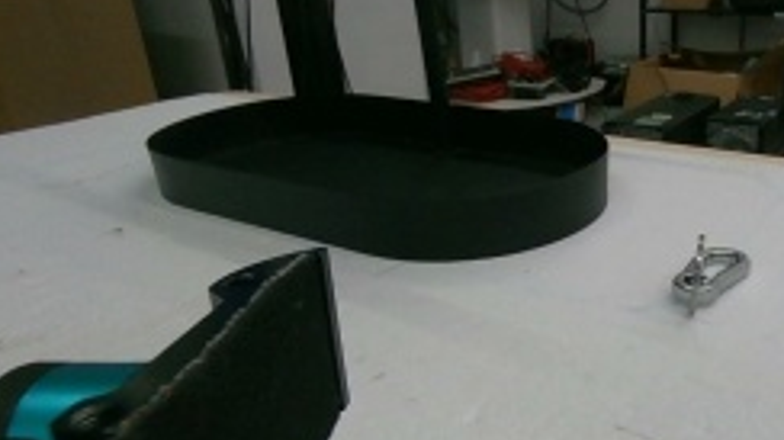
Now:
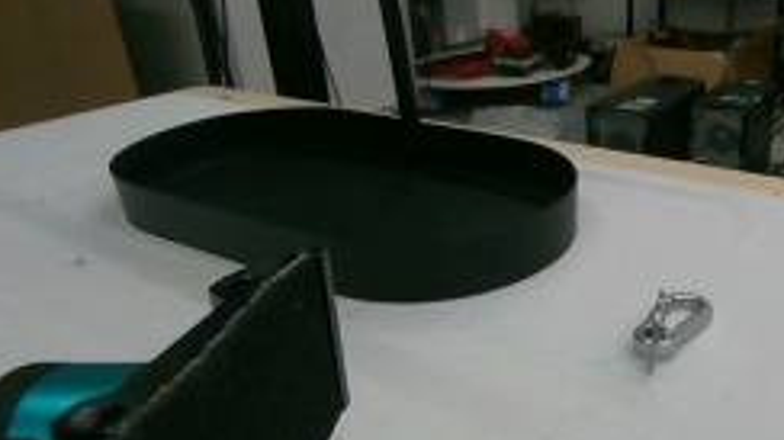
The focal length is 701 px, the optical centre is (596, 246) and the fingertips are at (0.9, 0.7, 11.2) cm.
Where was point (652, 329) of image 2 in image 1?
[692, 277]
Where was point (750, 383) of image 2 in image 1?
out of view
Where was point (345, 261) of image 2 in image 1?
[379, 226]
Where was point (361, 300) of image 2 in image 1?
[395, 259]
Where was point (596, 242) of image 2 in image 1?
[628, 209]
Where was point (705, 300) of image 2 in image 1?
[742, 254]
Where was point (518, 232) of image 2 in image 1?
[551, 198]
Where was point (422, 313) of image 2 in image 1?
[457, 269]
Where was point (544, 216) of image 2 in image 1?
[576, 181]
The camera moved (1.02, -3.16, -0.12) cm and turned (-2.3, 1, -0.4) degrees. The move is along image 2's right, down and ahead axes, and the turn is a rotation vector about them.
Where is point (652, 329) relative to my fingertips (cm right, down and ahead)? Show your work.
Match in image 1: (692, 277)
Lens distortion: small
With the camera's turn undone = (692, 277) rotated by (2.3, -1, 0.4) degrees = (679, 249)
Shift in y = 249 - 329 = -80 px
Pixels from centre = 249 - 246 = 3 px
Depth = (focal length * move down - pixels from centre * move ahead) / shift = (701 * (-3.16) - 3 * (-0.12)) / (-80) = (-2215.16 - (-0.36)) / (-80) = -2214.8 / (-80) = 27.7 cm
Right of the camera = (x - centre x) * depth / focal length = (652 - 596) * 27.7 / 701 = 2.2 cm
Down from the camera = (y - centre y) * depth / focal length = (329 - 246) * 27.7 / 701 = 3.3 cm
Offset = (right, down, depth) - fingertips = (2.2, 3.3, 27.7) - (0.9, 0.7, 11.2) = (1.3, 2.6, 16.5) cm
If I closed now, would that point be between the fingertips? no
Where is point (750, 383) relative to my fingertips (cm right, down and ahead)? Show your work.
Match in image 1: out of view, so can't triangulate
Depth: about 26.0 cm
Right of the camera = (x - centre x) * depth / focal length = (750 - 596) * 26.0 / 701 = 5.7 cm
Down from the camera = (y - centre y) * depth / focal length = (383 - 246) * 26.0 / 701 = 5.1 cm
Offset = (right, down, depth) - fingertips = (5.7, 5.1, 26.0) - (0.9, 0.7, 11.2) = (4.8, 4.4, 14.8) cm
If I closed now, would that point be between the fingertips? no
